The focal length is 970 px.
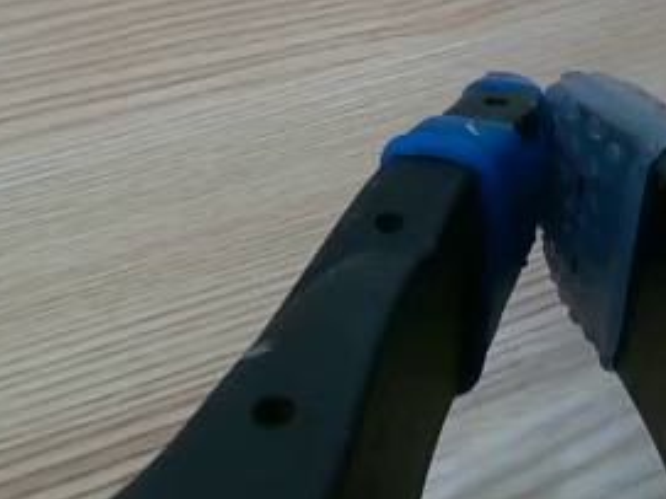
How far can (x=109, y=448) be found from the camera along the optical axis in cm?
14.7

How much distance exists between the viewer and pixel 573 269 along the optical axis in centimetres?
15.0

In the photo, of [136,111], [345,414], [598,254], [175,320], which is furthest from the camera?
[136,111]

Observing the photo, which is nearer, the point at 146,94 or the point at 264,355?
the point at 264,355

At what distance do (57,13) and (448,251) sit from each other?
0.138 meters

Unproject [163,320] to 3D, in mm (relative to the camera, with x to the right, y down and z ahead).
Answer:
(-27, 11, 161)

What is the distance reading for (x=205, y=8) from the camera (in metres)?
0.217

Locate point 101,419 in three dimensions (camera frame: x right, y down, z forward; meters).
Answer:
(-0.033, 0.024, 0.150)

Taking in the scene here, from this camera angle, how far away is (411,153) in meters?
0.131

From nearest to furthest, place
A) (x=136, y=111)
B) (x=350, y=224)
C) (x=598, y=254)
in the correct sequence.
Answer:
(x=350, y=224) → (x=598, y=254) → (x=136, y=111)

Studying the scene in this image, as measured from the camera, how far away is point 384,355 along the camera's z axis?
3.70 inches

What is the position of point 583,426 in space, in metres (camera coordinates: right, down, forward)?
(0.036, 0.026, 0.141)

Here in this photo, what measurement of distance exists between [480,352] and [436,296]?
3.3cm

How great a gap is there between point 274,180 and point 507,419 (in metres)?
0.064

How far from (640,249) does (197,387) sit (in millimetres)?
69

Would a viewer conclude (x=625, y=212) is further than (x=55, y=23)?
No

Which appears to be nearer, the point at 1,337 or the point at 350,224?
the point at 350,224

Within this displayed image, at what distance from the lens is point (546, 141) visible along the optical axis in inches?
5.85

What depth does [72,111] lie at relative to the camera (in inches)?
7.76

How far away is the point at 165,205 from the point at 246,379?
91mm

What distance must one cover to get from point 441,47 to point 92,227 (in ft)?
0.260

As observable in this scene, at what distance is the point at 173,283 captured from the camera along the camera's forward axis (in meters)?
0.166

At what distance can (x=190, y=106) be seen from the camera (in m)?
0.195
